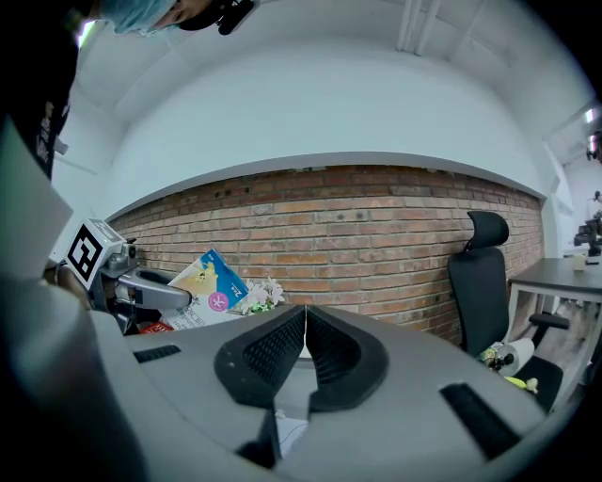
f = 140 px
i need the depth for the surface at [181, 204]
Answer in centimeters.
Estimated at 77.4 centimeters.
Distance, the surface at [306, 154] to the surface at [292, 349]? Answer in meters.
Close to 0.598 meters.
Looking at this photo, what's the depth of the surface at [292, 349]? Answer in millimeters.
Maybe 79 millimeters.
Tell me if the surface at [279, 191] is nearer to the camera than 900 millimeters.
yes
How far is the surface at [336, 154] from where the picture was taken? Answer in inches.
The surface at [336, 154] sits about 20.3 inches away.
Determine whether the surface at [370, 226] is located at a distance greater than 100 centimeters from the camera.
no
